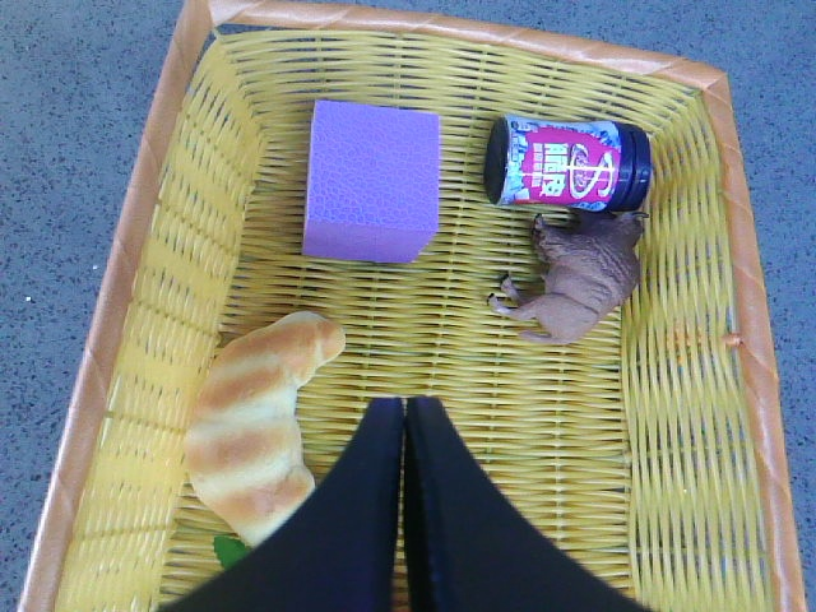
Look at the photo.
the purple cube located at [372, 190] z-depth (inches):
11
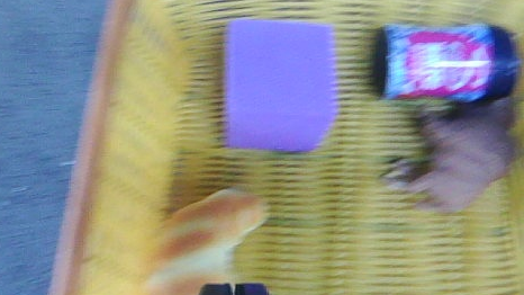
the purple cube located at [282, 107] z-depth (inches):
12
